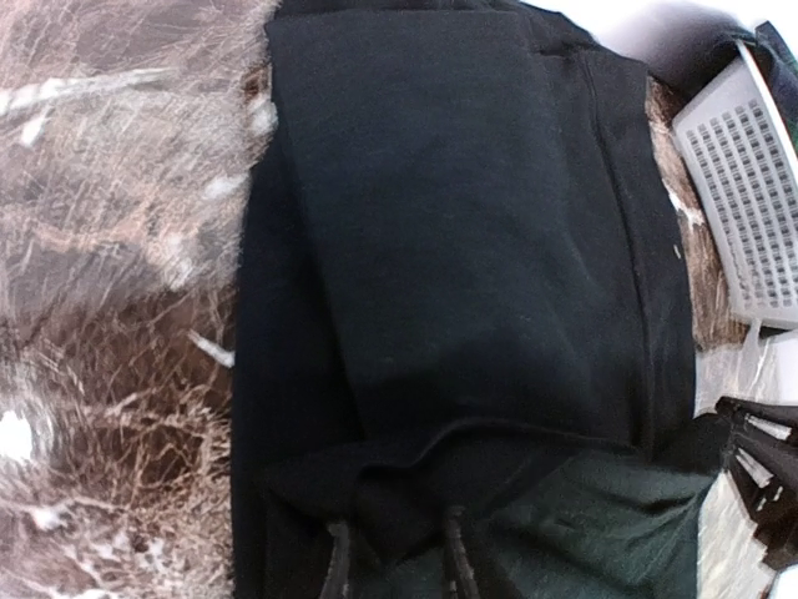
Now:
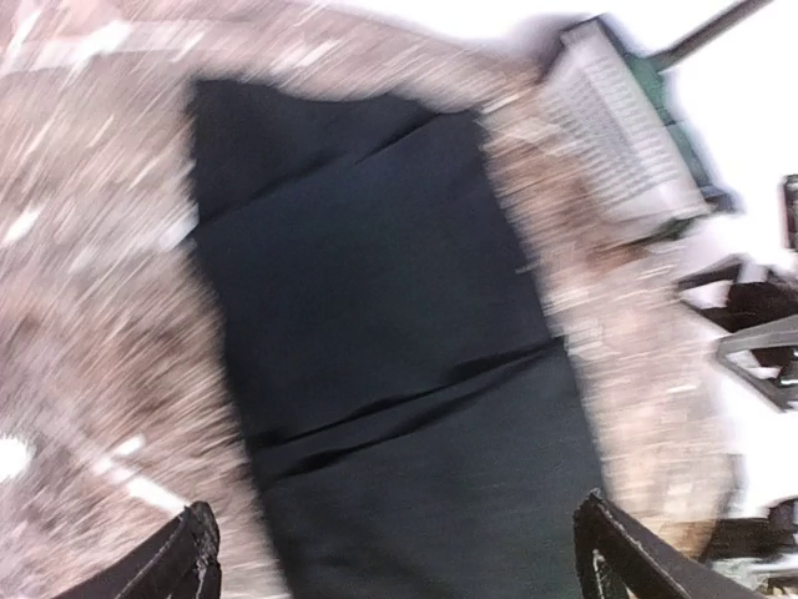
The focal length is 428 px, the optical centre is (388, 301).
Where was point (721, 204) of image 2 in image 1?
out of view
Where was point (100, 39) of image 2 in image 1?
out of view
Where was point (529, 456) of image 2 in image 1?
out of view
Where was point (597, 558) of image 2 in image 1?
on the gripper
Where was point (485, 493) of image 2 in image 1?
out of view
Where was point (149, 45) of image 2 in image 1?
out of view
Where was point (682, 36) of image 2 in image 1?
out of view
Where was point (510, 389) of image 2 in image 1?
out of view
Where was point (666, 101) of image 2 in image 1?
out of view
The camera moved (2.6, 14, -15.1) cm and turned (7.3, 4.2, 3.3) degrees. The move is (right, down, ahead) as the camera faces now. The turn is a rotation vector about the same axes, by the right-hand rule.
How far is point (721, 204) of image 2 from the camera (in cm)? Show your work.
In image 1: out of view, so can't triangulate
Depth ≈ 45.6 cm
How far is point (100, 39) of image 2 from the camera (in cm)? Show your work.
In image 1: out of view, so can't triangulate
Depth ≈ 20.7 cm
